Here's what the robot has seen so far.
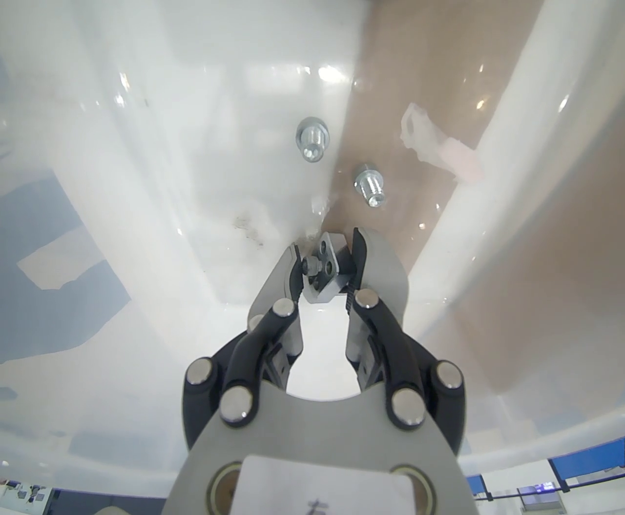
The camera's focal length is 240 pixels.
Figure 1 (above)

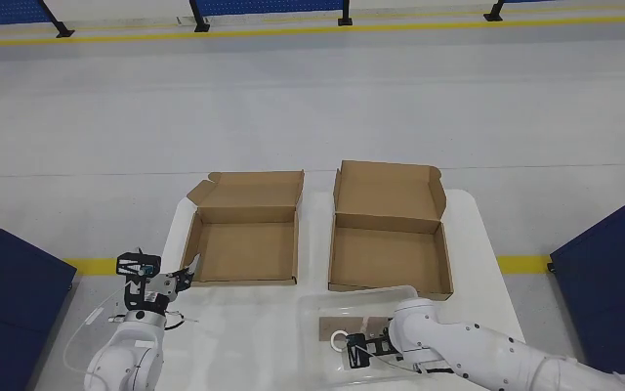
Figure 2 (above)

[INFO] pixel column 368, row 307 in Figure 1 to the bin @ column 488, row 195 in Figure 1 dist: 85 mm.
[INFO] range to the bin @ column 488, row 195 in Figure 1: 115 mm.
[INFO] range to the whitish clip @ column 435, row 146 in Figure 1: 96 mm.
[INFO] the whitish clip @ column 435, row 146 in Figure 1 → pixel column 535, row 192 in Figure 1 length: 65 mm.
